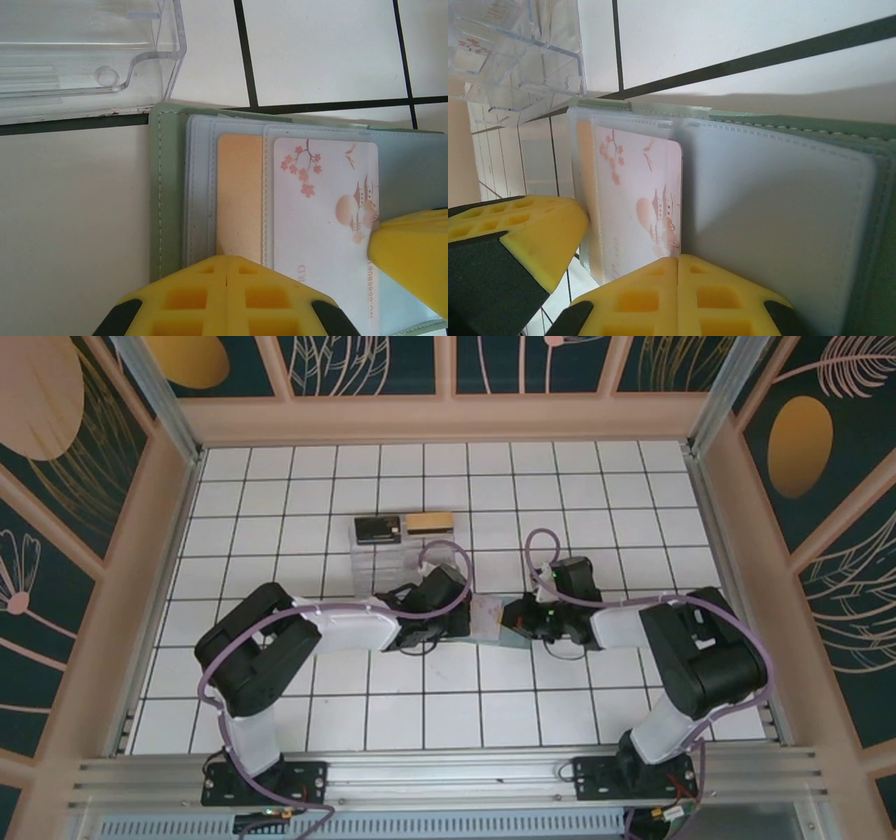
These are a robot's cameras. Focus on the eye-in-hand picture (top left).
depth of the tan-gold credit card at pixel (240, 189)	3.8 inches
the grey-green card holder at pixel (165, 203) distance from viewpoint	3.8 inches
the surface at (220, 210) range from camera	3.7 inches
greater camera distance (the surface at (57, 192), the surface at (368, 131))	the surface at (368, 131)
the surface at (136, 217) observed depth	3.7 inches
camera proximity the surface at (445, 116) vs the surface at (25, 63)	the surface at (25, 63)
